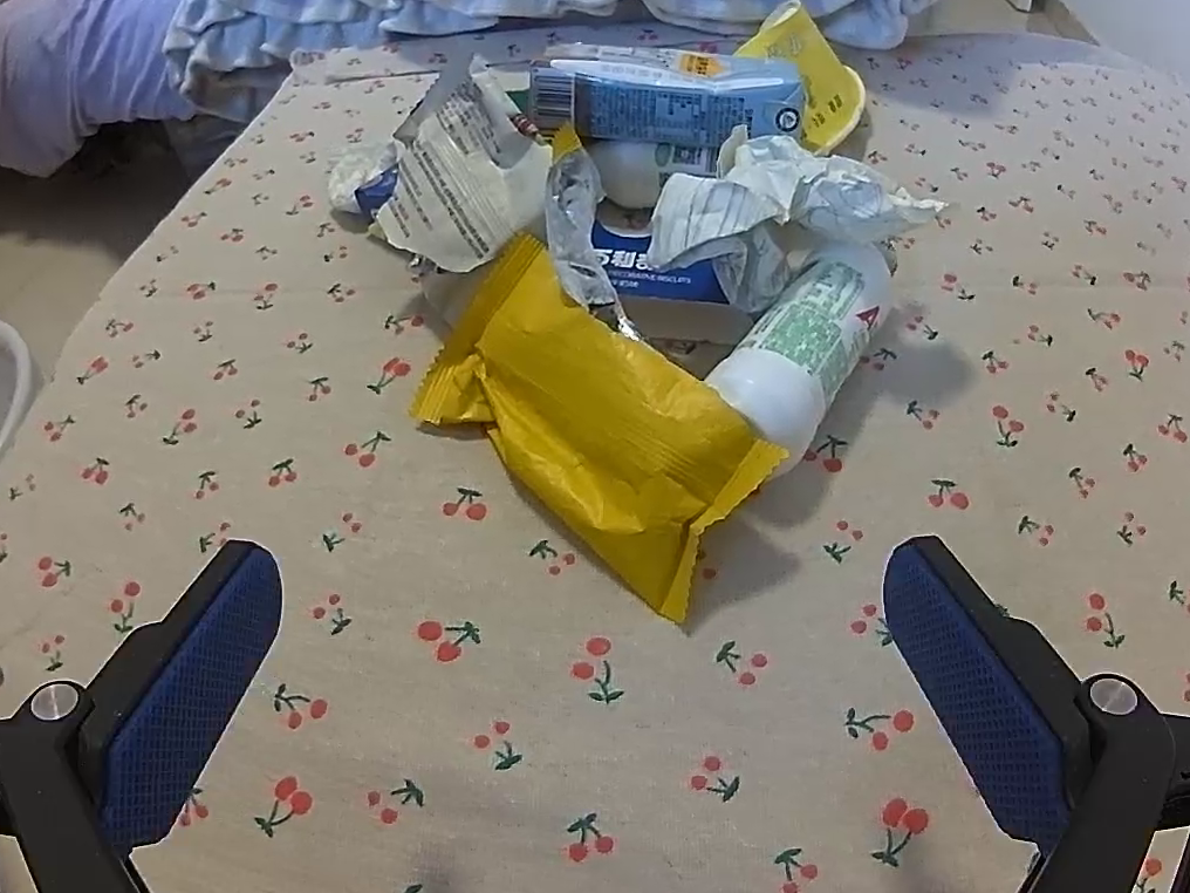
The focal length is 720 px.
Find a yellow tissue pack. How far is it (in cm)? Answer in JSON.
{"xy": [611, 433], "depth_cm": 19.7}
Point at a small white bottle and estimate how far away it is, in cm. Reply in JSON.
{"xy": [800, 353], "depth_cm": 20.7}
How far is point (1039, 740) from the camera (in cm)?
5.9
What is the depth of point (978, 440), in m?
0.220
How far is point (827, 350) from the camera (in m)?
0.211
